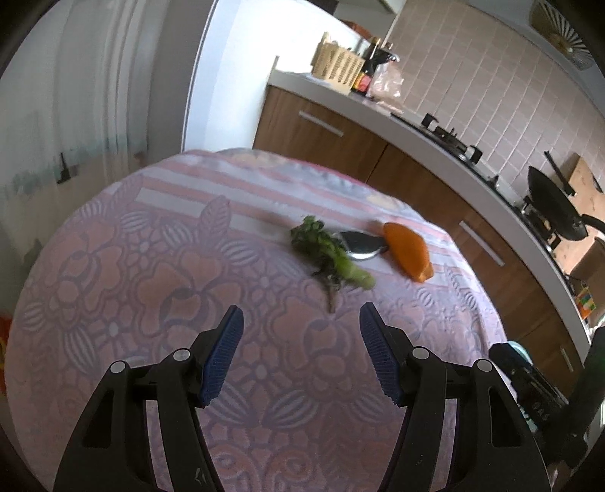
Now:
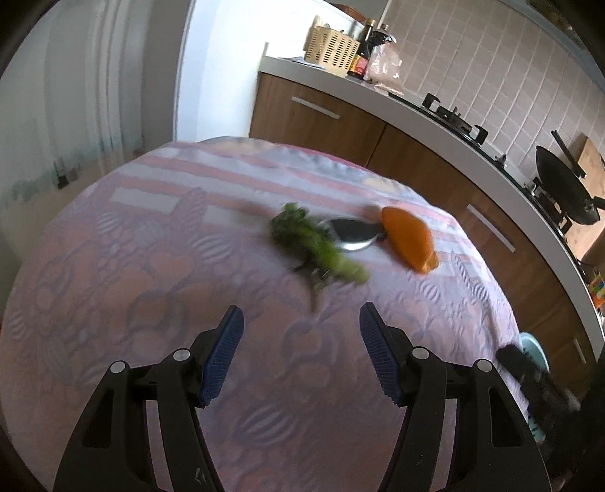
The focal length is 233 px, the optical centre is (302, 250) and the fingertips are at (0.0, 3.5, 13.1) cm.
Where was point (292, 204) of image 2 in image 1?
[311, 217]
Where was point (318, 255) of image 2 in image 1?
[334, 262]
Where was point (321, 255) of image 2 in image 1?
[336, 262]
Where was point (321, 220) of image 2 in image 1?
[334, 231]
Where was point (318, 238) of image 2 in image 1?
[333, 247]
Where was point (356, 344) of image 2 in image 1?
[361, 342]
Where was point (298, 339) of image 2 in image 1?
[316, 334]
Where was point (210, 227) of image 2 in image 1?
[236, 233]
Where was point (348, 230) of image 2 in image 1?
[356, 242]
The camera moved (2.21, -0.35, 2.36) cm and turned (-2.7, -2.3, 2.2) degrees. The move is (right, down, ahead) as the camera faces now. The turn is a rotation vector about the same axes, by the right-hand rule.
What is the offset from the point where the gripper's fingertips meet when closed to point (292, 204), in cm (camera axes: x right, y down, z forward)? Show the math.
Match in image 1: (311, 217)
Lens distortion: small
With the camera's turn undone = (311, 217) rotated by (2.7, 2.3, -2.2) degrees = (319, 205)
Parallax in x = 319 − 292 = 27 px
Pixels from centre = 319 − 302 = 17 px
Depth = (focal length × move right − pixels from centre × move ahead) / parallax = (233 × 2.21 − 17 × 2.36) / 27 = (514.93 − 40.12) / 27 = 474.81 / 27 = 17.6 cm
Right of the camera = (x − centre x) × depth / focal length = (292 − 302) × 17.6 / 233 = -0.8 cm
Down from the camera = (y − centre y) × depth / focal length = (204 − 250) × 17.6 / 233 = -3.5 cm
Offset = (right, down, depth) − fingertips = (-0.8, -3.5, 17.6) − (0.0, 3.5, 13.1) = (-0.8, -7.0, 4.5) cm
Between the fingers? no
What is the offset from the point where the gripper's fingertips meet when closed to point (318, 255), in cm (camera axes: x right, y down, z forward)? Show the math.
Match in image 1: (334, 262)
Lens distortion: small
With the camera's turn undone = (334, 262) rotated by (2.7, 2.3, -2.2) degrees = (344, 250)
Parallax in x = 344 − 318 = 26 px
Pixels from centre = 344 − 302 = 42 px
Depth = (focal length × move right − pixels from centre × move ahead) / parallax = (233 × 2.21 − 42 × 2.36) / 26 = (514.93 − 99.12) / 26 = 415.81 / 26 = 16.0 cm
Right of the camera = (x − centre x) × depth / focal length = (318 − 302) × 16.0 / 233 = 1.1 cm
Down from the camera = (y − centre y) × depth / focal length = (255 − 250) × 16.0 / 233 = 0.3 cm
Offset = (right, down, depth) − fingertips = (1.1, 0.3, 16.0) − (0.0, 3.5, 13.1) = (1.1, -3.2, 2.9) cm
Between the fingers? no
